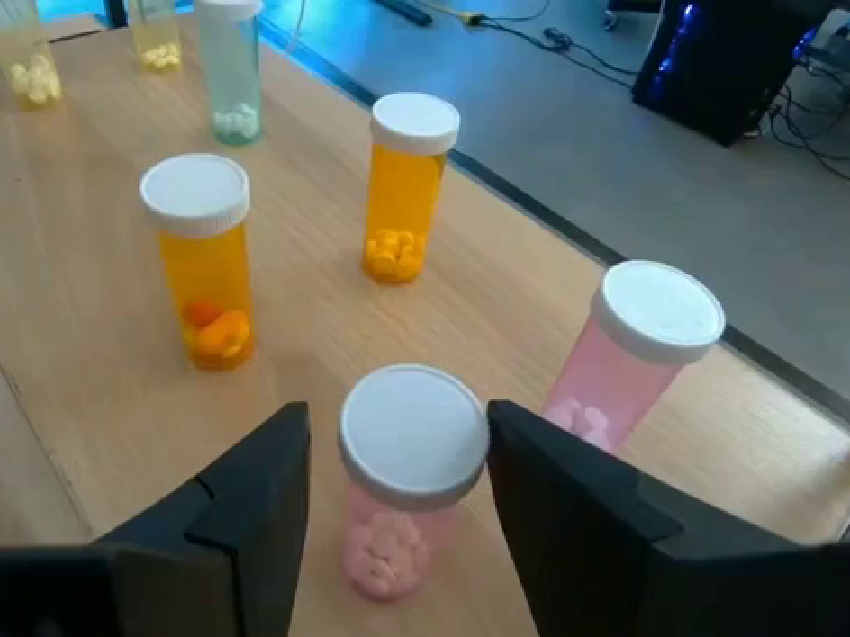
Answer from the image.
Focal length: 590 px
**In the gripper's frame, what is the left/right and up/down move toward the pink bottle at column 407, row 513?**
1 mm left, then 9 mm down.

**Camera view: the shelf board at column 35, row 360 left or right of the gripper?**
Left.

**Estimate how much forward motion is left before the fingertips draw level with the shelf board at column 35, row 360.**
68 mm.

